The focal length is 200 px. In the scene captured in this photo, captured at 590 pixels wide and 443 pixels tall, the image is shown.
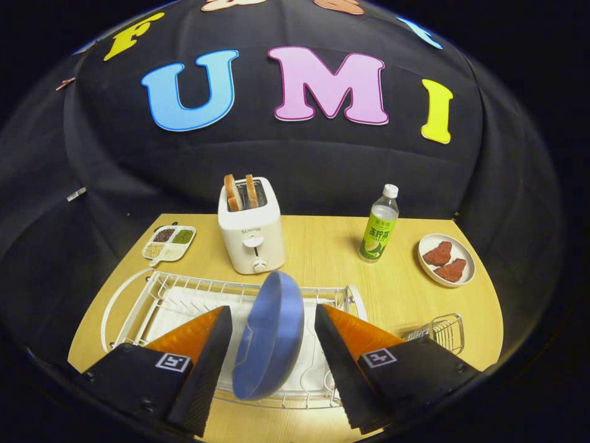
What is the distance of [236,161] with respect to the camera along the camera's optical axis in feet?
1.790

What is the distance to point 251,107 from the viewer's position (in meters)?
0.442

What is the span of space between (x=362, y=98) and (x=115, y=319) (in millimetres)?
916

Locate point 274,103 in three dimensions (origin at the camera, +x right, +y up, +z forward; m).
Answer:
(-0.043, 0.358, 0.441)

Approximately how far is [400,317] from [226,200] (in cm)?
46.1

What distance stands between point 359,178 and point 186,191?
22.34 inches

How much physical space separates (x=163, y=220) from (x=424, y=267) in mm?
838

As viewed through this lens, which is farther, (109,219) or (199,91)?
(109,219)

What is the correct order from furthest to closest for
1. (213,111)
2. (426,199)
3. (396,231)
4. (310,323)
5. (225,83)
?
1. (426,199)
2. (396,231)
3. (213,111)
4. (225,83)
5. (310,323)

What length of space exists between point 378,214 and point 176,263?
498 mm

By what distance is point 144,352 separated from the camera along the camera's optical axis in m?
0.052

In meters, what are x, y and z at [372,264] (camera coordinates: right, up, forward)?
(0.191, -0.118, 0.457)

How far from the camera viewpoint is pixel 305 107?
0.457 metres

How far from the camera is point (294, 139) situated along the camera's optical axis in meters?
0.520

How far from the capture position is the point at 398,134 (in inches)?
20.62

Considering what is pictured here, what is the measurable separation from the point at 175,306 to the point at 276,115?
58.0 cm

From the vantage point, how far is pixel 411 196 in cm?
68.5

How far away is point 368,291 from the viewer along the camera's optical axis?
39.3 cm

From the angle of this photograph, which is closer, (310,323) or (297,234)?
(310,323)

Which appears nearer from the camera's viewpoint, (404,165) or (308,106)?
(308,106)

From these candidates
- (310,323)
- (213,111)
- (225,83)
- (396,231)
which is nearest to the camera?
(310,323)

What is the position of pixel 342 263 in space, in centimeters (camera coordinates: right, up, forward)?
(11.4, -11.4, 46.4)

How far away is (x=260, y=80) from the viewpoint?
390 millimetres
